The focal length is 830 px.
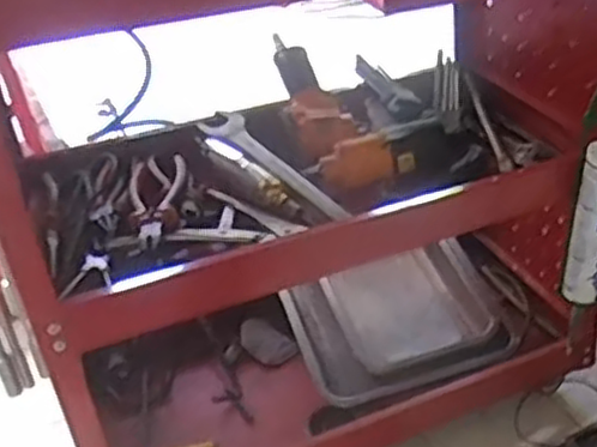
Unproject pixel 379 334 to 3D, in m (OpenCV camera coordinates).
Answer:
(0.116, 0.160, 1.180)

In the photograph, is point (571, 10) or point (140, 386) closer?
point (571, 10)

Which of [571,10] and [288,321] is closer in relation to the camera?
[571,10]

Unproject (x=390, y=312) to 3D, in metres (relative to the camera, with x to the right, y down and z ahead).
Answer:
(0.135, 0.131, 1.207)

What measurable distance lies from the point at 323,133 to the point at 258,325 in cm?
33.4

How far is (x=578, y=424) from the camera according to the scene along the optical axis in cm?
110.9

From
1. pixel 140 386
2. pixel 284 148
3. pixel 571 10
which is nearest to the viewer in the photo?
pixel 571 10

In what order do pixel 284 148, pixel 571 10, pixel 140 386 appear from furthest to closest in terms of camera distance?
pixel 140 386, pixel 284 148, pixel 571 10

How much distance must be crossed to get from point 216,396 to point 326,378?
148 mm

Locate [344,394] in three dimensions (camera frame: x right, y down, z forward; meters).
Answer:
(0.062, 0.228, 1.103)

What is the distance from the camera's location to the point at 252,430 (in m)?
1.07

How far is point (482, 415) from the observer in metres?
1.11

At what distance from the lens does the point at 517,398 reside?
1.10m

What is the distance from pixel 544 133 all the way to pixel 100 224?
1.845ft

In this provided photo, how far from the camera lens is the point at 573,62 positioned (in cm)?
98.7

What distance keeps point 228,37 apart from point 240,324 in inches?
21.33

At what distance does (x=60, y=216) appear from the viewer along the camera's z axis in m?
0.97

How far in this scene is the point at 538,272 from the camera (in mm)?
1173

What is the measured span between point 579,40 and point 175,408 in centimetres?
69.8

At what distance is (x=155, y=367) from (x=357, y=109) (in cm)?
46.2

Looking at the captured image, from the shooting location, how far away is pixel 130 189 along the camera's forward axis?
0.99 metres

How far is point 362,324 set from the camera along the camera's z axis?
1.19 m
